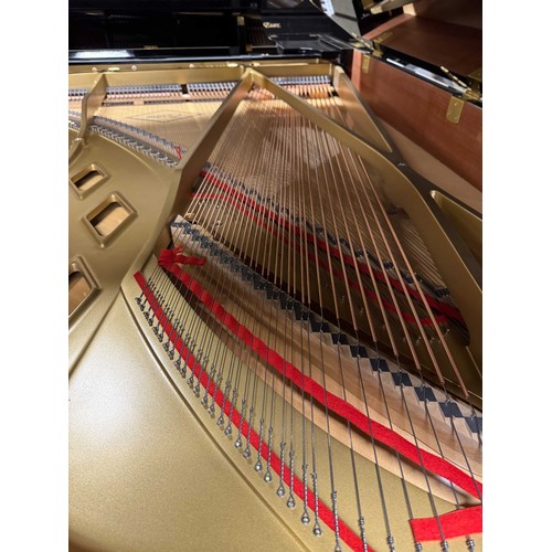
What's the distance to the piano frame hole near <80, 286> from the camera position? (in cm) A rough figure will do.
That's 115 cm.
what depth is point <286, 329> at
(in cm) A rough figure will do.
Around 105 cm.
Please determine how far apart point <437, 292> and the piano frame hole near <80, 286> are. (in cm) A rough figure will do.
51 cm
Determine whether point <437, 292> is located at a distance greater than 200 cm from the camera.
no
